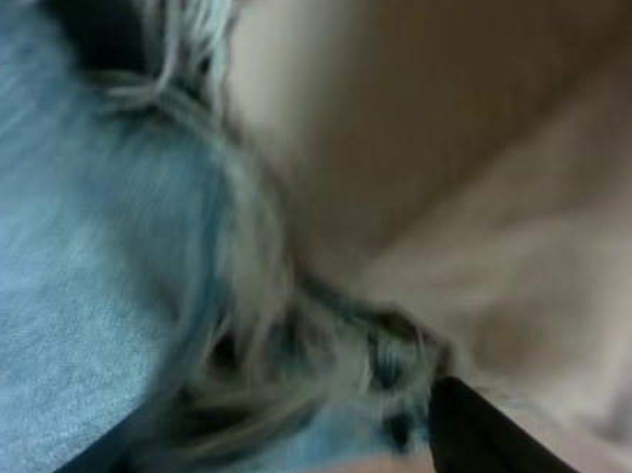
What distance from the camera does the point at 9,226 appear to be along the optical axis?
82 millimetres

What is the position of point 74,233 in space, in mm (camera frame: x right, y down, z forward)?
(-43, -1, 83)

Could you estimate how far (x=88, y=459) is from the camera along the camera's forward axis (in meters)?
0.061

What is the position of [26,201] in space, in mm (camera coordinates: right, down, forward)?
(-49, -6, 79)

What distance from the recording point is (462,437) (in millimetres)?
76

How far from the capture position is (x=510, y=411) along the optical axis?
100 millimetres

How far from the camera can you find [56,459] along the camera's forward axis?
11.6 centimetres

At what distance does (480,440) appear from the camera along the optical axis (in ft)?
0.227

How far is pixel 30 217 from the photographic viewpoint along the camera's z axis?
0.266 feet

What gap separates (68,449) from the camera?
114 mm

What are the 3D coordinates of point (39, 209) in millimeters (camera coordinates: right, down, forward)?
(-48, -5, 80)

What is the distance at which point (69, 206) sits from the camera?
0.080 metres
